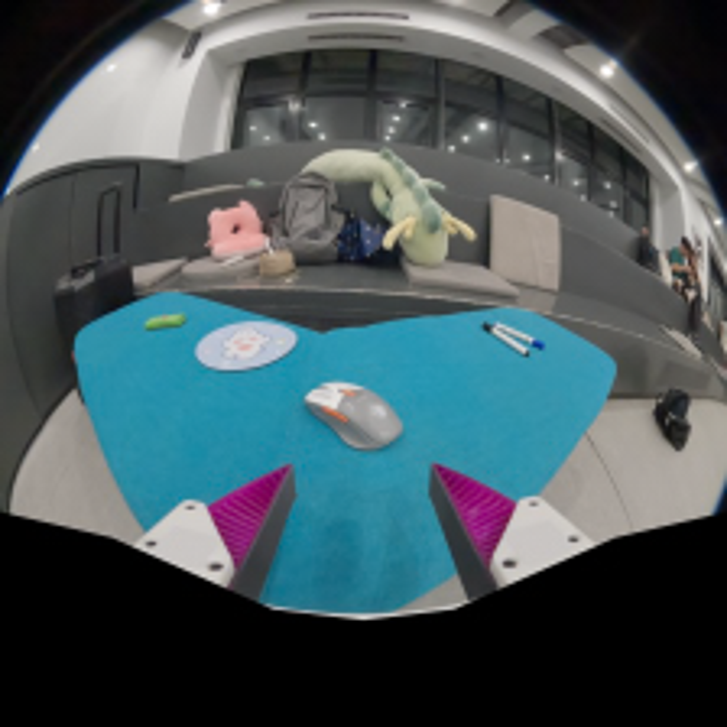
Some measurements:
Compare the depth of the spot at <358, 199> and the spot at <576, 459>. Which is farther?
the spot at <358, 199>

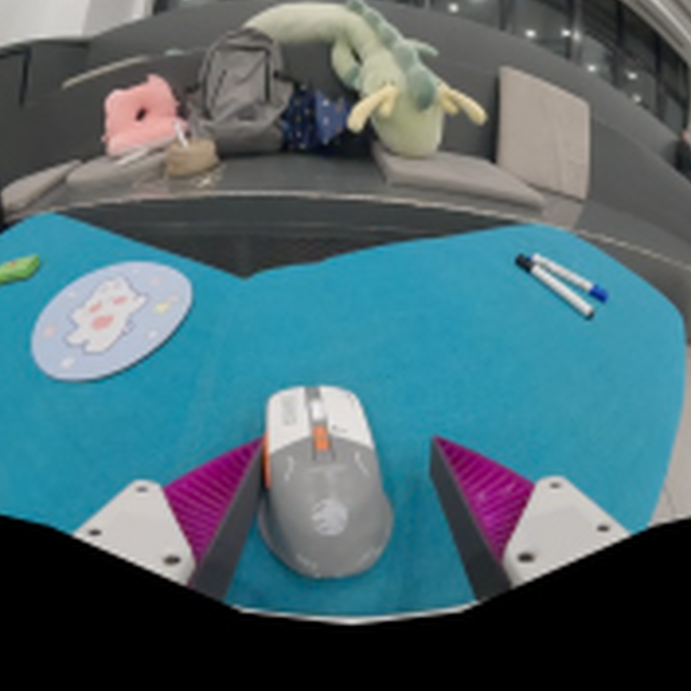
Compare the depth of the spot at <345, 267> and the spot at <454, 404>. Which is farther?
the spot at <345, 267>

